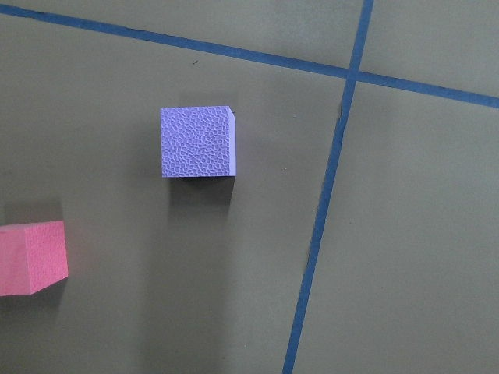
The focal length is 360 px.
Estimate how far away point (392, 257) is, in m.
0.36
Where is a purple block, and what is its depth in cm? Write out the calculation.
Location: (198, 134)
Endpoints: (197, 107), (198, 176)
Apparent span = √((198 − 197)² + (176 − 107)²) = 69 px
Physical span ≈ 6.1 cm
Distance from the camera = focal length × physical span / apparent span = 360 × 6.1 / 69 = 31.8 cm
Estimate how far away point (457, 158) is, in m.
0.35
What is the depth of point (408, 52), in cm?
35.7
